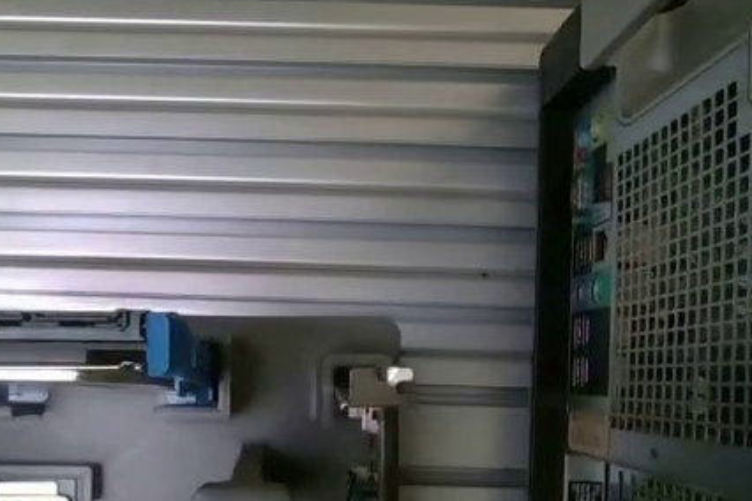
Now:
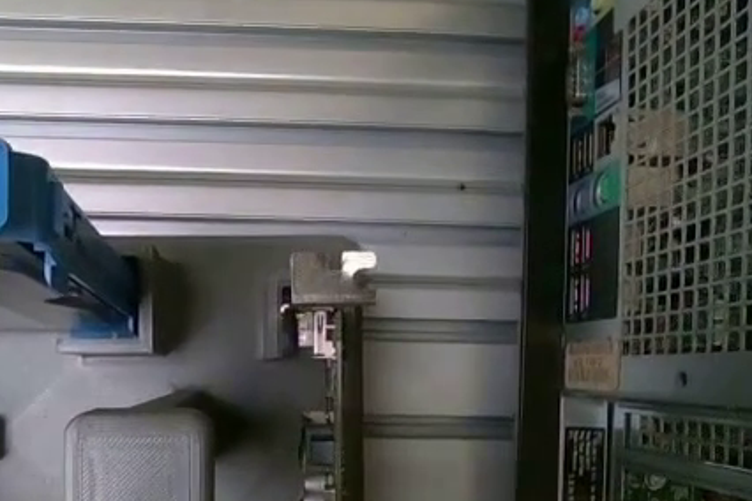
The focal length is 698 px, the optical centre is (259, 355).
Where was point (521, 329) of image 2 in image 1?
[532, 397]
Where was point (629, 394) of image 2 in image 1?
[617, 459]
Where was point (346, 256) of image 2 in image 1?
[391, 372]
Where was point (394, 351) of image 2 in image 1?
[426, 412]
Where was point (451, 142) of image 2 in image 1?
[474, 236]
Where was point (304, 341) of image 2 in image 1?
[353, 414]
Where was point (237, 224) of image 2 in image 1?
[294, 306]
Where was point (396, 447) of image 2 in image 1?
[427, 492]
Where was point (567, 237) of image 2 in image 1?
[571, 322]
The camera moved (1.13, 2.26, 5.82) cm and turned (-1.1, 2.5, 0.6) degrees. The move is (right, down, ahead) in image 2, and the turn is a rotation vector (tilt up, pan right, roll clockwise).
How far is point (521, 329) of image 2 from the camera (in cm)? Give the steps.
In image 1: (532, 397)
Lens distortion: small
Without the rotation = (532, 397) rotated by (1.1, -2.5, -0.6) degrees = (498, 380)
Disparity in y = 380 - 329 = 51 px
Pixels from centre = 380 - 355 = 25 px
Depth = (focal length * move down - pixels from centre * move ahead) / disparity = (698 * 2.26 - 25 * 5.82) / 51 = (1577.48 - 145.5) / 51 = 1431.98 / 51 = 28.1 cm
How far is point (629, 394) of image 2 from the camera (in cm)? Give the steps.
In image 1: (617, 459)
Lens distortion: small
Without the rotation = (617, 459) rotated by (1.1, -2.5, -0.6) degrees = (579, 440)
Disparity in x = 579 - 629 = -50 px
Pixels from centre = 579 - 259 = 320 px
Depth = (focal length * move right - pixels from centre * move ahead) / disparity = (698 * 1.13 - 320 * 5.82) / (-50) = (788.74 - 1862.4) / (-50) = -1073.66 / (-50) = 21.5 cm
